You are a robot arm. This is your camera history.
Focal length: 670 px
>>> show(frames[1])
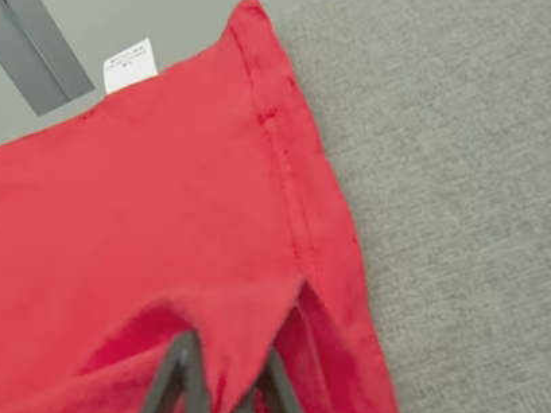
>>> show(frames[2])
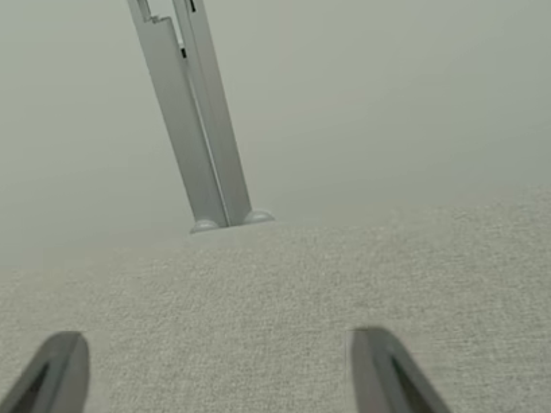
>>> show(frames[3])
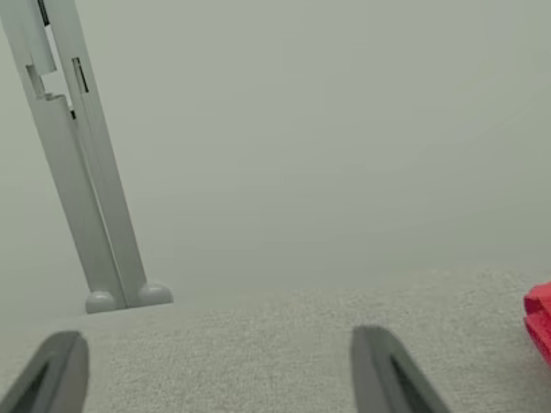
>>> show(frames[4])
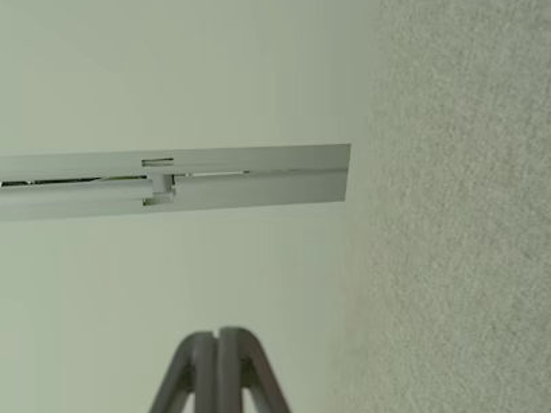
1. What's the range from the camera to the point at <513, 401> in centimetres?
~22.7 centimeters
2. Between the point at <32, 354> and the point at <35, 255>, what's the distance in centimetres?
~14.9 centimeters
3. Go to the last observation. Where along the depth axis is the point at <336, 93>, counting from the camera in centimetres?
~74.3 centimeters
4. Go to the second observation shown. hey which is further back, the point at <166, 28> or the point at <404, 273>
the point at <166, 28>
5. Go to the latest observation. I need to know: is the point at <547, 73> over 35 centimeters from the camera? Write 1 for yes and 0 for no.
0
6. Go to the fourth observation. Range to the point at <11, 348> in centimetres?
~79.3 centimeters
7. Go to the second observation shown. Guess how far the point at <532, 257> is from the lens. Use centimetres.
~34.1 centimeters
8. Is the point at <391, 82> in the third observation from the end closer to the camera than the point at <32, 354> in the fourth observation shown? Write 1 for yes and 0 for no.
1
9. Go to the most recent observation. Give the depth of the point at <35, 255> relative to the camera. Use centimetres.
~74.9 centimeters
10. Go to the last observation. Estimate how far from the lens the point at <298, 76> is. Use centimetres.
~72.6 centimeters
